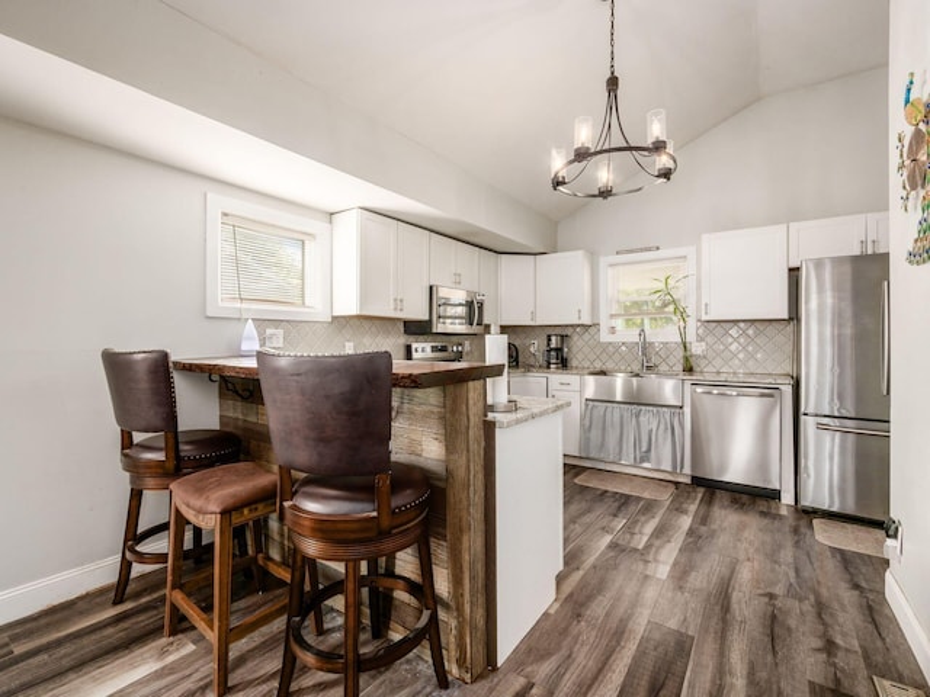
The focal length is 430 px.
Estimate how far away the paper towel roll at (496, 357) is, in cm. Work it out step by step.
Opposite edges: (496, 334), (497, 406)
Physical span ≈ 27.4 cm
Span in pixels = √((497 - 496)² + (406 - 334)²) = 72 px
Depth = focal length · physical span / span in pixels = 430 · 27.4 / 72 = 163.6 cm
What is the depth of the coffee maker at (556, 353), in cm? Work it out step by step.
Opposite edges: (556, 333), (556, 369)
Physical span ≈ 41.0 cm
Span in pixels = 369 - 333 = 36 px
Depth = focal length · physical span / span in pixels = 430 · 41.0 / 36 = 489.7 cm
